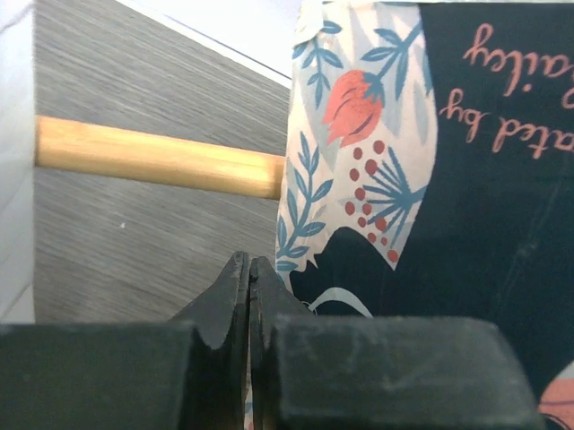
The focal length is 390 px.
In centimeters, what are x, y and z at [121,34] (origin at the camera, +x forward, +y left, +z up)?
(26.5, 11.7, 12.8)

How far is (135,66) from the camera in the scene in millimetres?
260

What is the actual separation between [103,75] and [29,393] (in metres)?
0.27

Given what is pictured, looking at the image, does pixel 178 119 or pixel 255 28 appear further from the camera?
pixel 255 28

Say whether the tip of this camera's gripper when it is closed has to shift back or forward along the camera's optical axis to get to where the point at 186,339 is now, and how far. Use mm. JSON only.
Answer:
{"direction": "back", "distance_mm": 113}

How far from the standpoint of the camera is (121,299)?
0.21 m

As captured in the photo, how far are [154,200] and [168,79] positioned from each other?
93 mm

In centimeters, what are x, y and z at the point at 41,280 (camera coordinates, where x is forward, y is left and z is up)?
(19.4, 13.0, -3.5)

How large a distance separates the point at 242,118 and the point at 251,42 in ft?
0.22

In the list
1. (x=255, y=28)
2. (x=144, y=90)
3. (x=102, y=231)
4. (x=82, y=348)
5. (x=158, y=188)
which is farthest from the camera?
(x=255, y=28)

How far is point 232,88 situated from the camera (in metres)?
0.28

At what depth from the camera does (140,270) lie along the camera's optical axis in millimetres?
215

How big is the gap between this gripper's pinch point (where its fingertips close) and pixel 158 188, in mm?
115

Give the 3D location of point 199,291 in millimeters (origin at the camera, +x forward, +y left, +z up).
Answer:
(224, 52, -45)

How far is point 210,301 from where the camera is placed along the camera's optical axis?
9.4 cm

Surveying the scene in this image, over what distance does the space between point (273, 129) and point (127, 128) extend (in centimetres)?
10.2

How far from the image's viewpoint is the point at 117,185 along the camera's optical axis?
0.744ft

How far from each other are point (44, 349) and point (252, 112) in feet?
0.87

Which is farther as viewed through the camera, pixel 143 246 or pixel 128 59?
pixel 128 59

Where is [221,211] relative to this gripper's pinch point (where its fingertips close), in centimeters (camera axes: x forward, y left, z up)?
(9.8, 2.7, 2.1)

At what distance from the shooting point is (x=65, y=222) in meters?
0.21

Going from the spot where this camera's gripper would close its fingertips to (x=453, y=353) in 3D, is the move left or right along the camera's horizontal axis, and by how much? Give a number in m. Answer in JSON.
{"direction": "right", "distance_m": 0.029}

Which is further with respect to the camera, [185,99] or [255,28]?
[255,28]

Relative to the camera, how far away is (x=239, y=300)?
0.10 m

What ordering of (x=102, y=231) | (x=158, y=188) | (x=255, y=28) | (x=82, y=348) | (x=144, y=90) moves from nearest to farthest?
(x=82, y=348)
(x=102, y=231)
(x=158, y=188)
(x=144, y=90)
(x=255, y=28)

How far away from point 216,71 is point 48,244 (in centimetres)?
16.8

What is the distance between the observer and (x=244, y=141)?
10.70 inches
